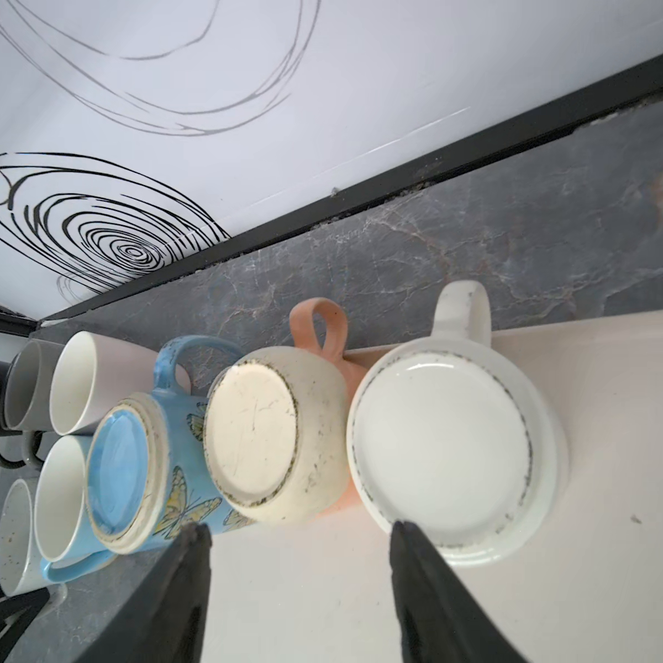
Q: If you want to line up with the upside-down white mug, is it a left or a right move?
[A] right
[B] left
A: [A]
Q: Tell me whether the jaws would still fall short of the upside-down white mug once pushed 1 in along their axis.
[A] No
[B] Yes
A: [B]
